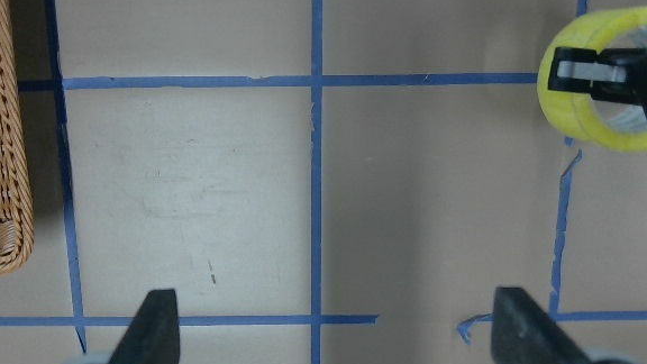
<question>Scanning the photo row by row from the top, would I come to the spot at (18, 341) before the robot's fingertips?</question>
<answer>No.</answer>
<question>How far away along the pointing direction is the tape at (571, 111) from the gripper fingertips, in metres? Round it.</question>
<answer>Roughly 0.22 m ahead of the tips.</answer>
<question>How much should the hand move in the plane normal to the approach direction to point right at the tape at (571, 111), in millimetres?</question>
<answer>Go 173 mm to the right and 37 mm up.</answer>
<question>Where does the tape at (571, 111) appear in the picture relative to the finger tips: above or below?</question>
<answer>The tape at (571, 111) appears above the finger tips in the picture.</answer>
